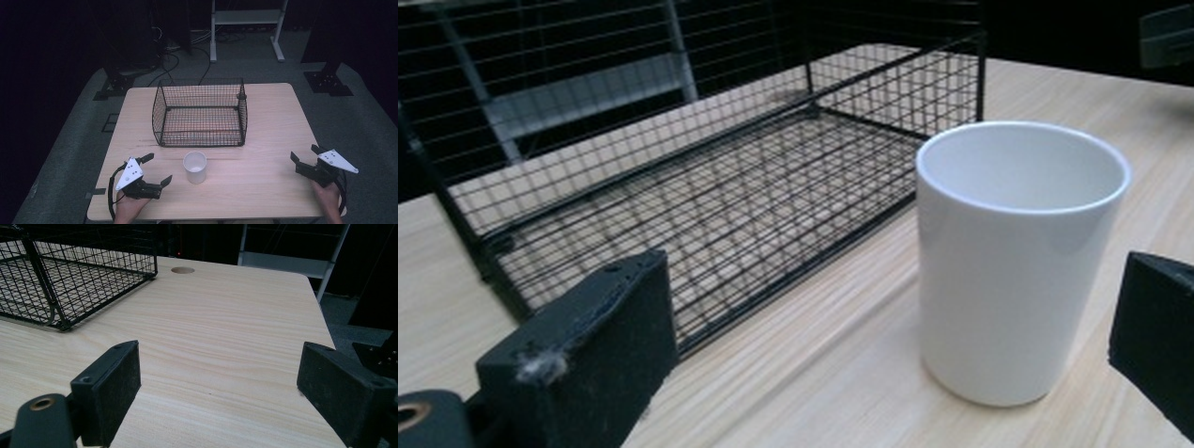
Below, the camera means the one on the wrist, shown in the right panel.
Query: Test: the cup near x=1018, y=259 width greater than 12 centimetres? (yes/no)
Result: no
Query: What distance separates the cup near x=1018, y=259 from the camera? Use cm. Number only.
Result: 14.9
Query: Longest visible extent of the cup near x=1018, y=259? Use cm. Number only.
Result: 11.6
